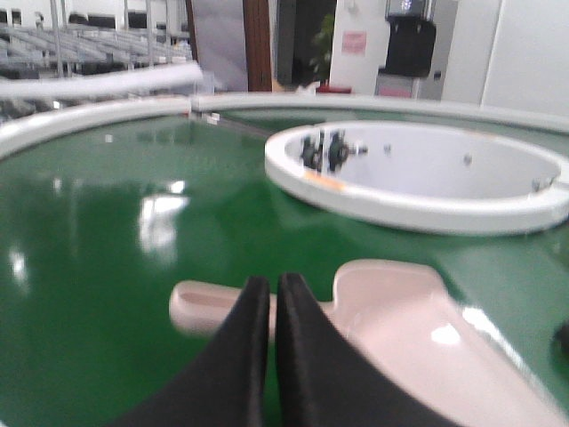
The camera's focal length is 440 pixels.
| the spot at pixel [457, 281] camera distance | 19.5 inches. |
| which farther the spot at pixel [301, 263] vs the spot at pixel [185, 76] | The spot at pixel [185, 76]. |
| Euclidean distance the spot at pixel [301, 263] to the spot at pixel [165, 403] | 17.9 inches. |
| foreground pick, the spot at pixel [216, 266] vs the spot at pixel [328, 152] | The spot at pixel [216, 266]. |
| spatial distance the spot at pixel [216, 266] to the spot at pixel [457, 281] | 10.7 inches. |
